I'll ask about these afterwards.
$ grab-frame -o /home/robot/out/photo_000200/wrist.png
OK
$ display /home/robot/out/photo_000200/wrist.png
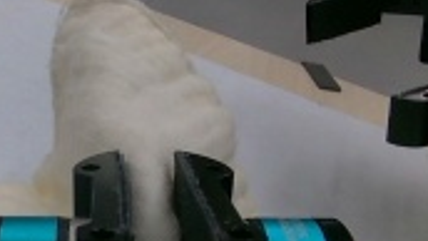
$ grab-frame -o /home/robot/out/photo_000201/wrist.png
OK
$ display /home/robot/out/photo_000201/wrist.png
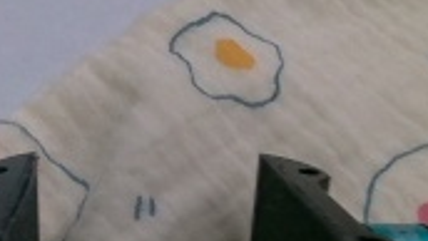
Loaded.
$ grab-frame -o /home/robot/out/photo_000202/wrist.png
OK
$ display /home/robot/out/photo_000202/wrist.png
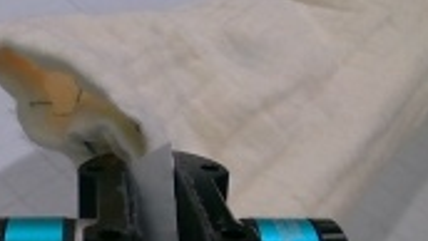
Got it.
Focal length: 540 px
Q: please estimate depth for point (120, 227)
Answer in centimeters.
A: 7.8 cm
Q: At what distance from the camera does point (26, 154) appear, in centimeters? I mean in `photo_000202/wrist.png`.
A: 19.8 cm
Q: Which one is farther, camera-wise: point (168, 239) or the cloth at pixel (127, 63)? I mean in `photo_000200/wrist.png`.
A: the cloth at pixel (127, 63)
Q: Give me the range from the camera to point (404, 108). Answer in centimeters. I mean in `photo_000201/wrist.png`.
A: 12.7 cm
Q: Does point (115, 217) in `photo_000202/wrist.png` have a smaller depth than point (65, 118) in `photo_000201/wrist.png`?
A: yes
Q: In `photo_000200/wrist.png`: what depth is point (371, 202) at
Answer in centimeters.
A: 33.4 cm
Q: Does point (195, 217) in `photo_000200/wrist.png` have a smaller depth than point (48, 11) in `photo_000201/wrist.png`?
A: yes
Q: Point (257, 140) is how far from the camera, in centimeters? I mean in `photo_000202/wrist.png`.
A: 14.3 cm
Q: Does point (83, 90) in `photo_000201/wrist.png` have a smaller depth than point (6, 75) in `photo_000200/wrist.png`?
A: yes
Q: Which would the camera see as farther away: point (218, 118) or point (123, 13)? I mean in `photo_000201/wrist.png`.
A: point (123, 13)
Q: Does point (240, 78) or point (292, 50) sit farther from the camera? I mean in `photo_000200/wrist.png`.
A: point (292, 50)
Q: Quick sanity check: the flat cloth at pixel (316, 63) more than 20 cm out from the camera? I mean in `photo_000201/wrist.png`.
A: no
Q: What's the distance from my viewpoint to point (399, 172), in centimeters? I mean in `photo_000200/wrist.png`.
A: 37.3 cm
